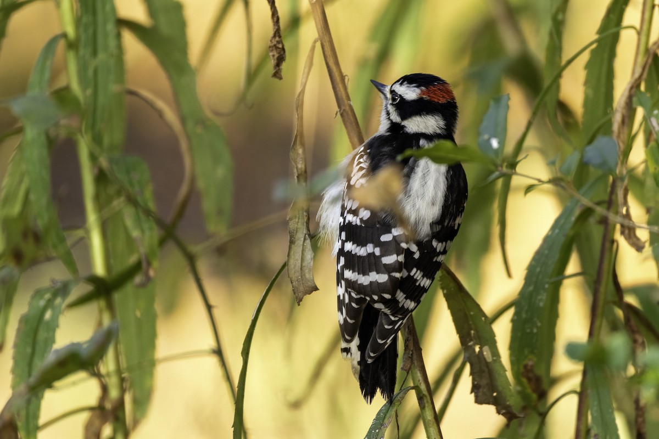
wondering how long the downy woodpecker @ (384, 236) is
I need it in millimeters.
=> Somewhere around 144 mm.
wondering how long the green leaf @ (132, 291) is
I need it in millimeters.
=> Somewhere around 124 mm.
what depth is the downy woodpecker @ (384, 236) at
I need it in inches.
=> Its depth is about 18.6 in.
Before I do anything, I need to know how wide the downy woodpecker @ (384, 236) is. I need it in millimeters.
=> I'd estimate 60 mm.
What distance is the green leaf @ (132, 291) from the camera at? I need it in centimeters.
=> Around 52.8 cm.
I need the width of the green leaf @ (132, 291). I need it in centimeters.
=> About 1.9 cm across.
